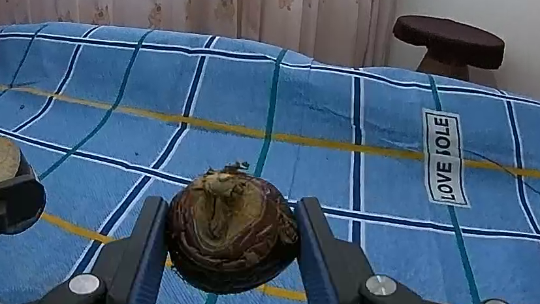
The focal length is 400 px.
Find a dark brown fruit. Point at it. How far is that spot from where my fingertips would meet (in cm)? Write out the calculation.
Where the fingertips would meet: at (231, 214), depth ≈ 12.9 cm
Dark brown fruit: at (229, 227), depth ≈ 10.3 cm
Forward = object depth − fingertip depth = 10.3 − 12.9 = -2.6 cm
Right of the fingertips ≈ -0.1 cm
Down from the fingertips ≈ -0.4 cm
Total distance = √(forward² + right² + down²) = √((-2.6)² + (-0.1)² + (-0.4)²) = 2.6 cm
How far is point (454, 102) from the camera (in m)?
0.322
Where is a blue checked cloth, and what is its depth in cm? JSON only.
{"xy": [117, 116], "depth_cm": 37.3}
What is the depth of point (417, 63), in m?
2.168
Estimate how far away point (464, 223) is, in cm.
24.5
